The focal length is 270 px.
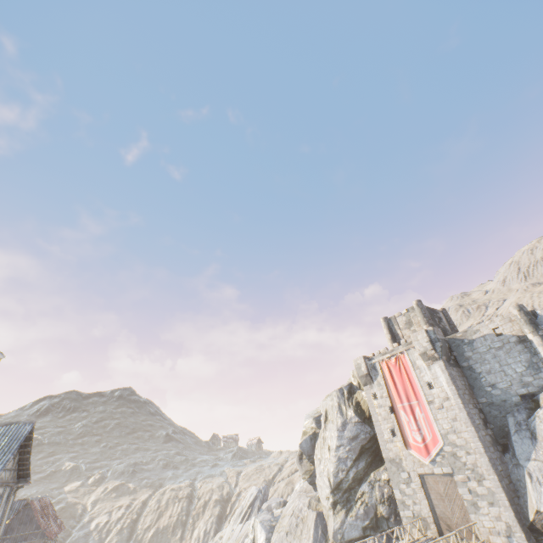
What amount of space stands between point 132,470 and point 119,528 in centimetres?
2464

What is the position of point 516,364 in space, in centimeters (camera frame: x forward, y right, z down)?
(2194, 1978, 751)

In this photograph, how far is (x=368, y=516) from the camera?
2612 cm

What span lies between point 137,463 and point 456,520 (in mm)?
82419

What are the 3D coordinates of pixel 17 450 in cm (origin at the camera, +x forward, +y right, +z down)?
(1659, -1553, 1097)

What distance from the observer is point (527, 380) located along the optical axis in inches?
834

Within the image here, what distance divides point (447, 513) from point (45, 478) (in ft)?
285

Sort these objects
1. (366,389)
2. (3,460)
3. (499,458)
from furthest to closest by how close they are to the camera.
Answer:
(366,389)
(499,458)
(3,460)

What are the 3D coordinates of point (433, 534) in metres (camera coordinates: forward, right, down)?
(21.30, 12.74, 20.60)

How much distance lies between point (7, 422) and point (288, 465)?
66478mm

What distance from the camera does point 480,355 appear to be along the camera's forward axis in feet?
78.9

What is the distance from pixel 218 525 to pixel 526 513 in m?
49.9

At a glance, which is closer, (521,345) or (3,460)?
(3,460)

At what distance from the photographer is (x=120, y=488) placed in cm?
6244

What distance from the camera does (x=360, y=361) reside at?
30.1 meters

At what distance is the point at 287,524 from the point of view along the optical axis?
33656 mm

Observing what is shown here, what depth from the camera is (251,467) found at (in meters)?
69.9

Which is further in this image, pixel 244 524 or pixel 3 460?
pixel 244 524

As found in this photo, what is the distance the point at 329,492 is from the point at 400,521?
7035 mm

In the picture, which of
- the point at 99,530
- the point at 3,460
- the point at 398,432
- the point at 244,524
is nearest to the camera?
the point at 3,460

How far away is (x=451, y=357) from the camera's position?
2517cm

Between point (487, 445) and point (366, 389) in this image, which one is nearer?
point (487, 445)

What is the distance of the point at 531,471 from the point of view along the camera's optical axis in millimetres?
18203
